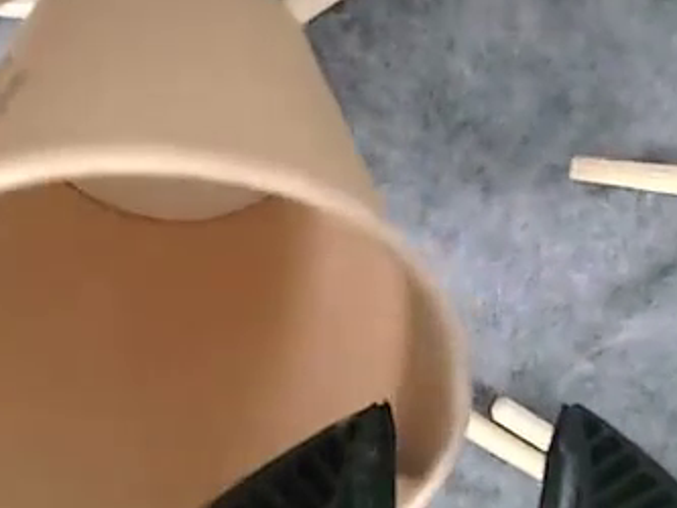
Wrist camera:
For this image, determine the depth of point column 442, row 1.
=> 17 centimeters or so.
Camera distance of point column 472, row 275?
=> Depth: 19 centimeters.
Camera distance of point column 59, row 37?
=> 13 centimeters or so.
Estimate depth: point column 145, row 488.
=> I'd estimate 15 centimeters.
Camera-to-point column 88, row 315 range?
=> Roughly 17 centimeters.
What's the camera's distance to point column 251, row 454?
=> 16 centimeters, roughly.
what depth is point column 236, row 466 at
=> Point column 236, row 466 sits about 16 centimeters away.
